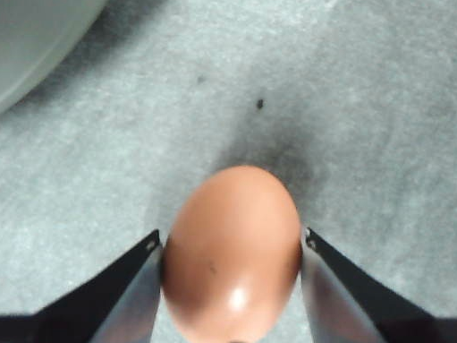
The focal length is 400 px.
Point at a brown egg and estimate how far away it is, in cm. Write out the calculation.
Location: (231, 257)
Edge pixels: (169, 236), (293, 281)
Size in the image = √((293 − 169)² + (281 − 236)²) = 132 px
Physical size ≈ 3.8 cm
Distance from the camera = focal length × physical size ÷ size in the image = 400 × 3.8 ÷ 132 = 11.5 cm
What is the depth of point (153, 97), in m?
0.155
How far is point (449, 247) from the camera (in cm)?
14.4
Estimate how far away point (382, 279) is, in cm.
14.7
